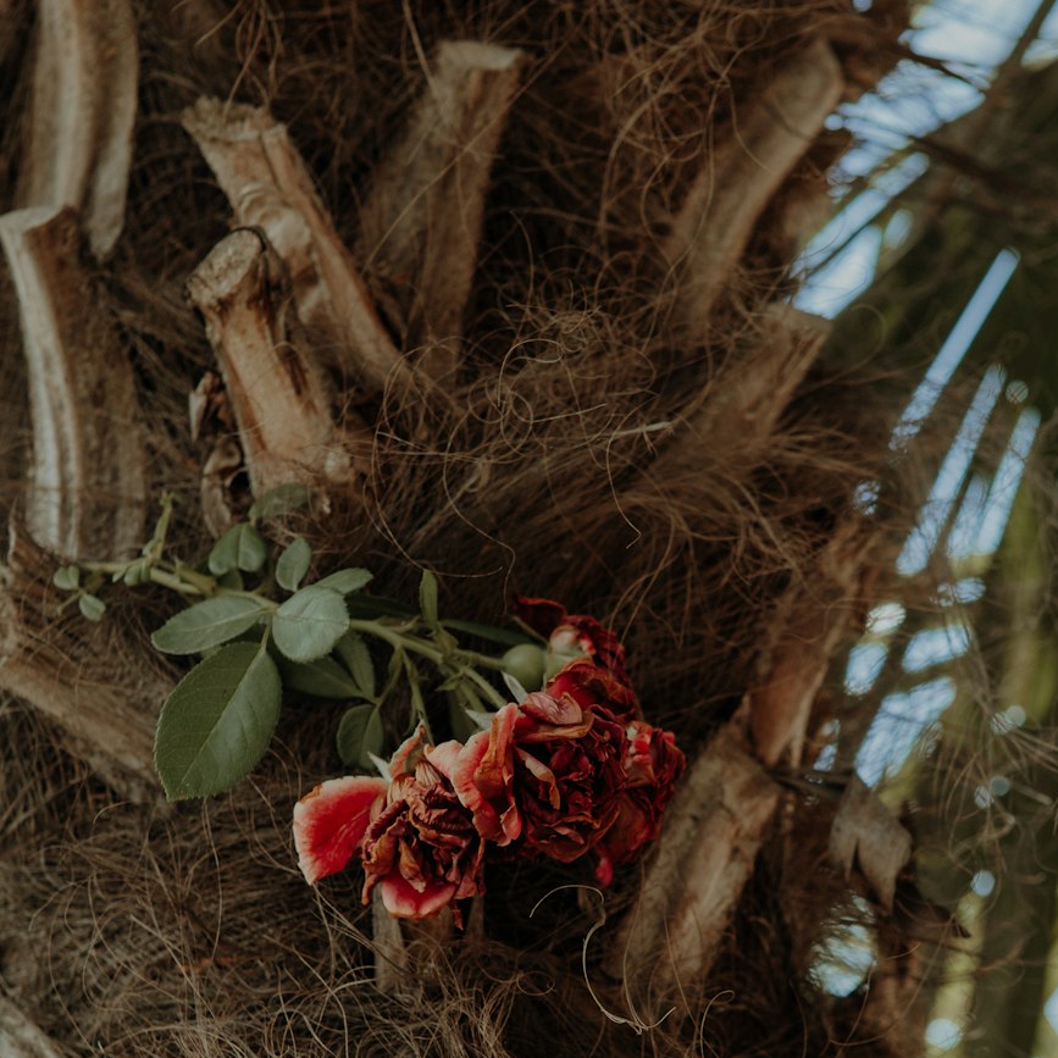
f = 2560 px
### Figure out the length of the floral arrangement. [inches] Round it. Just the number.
9

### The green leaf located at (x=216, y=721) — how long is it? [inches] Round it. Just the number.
2

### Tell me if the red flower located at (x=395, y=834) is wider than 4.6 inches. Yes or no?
no

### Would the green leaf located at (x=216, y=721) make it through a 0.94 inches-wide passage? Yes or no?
no

